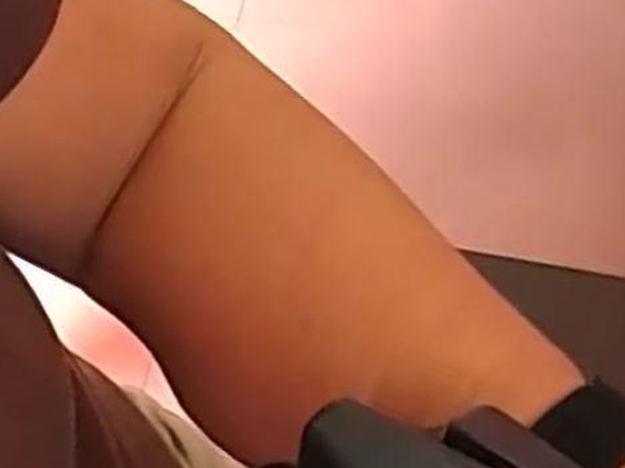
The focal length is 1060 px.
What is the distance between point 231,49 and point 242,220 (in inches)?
2.60

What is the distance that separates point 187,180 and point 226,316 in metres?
0.039

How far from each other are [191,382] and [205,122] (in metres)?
0.076

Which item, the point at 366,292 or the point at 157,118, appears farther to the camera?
the point at 157,118

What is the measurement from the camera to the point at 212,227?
0.940 ft

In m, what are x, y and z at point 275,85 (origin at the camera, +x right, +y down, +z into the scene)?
(-0.011, -0.046, 0.323)

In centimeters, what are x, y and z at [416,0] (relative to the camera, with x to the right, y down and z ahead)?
(16.1, -36.5, 165.2)

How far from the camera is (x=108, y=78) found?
28.8 centimetres

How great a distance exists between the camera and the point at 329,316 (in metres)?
0.268

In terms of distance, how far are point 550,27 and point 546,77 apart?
0.268 feet

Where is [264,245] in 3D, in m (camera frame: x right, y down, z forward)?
(-0.013, 0.003, 0.278)

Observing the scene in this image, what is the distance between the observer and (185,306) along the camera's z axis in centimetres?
29.5

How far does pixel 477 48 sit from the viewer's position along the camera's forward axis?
1.644 metres

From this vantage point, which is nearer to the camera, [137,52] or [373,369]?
[373,369]

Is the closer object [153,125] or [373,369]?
[373,369]

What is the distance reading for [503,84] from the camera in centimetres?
165.5

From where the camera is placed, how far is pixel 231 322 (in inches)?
11.16

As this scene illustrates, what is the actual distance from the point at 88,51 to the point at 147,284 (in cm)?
6.9

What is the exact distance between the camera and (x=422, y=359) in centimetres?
25.8

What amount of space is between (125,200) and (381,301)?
8.6 centimetres

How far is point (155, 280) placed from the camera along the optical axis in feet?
0.989
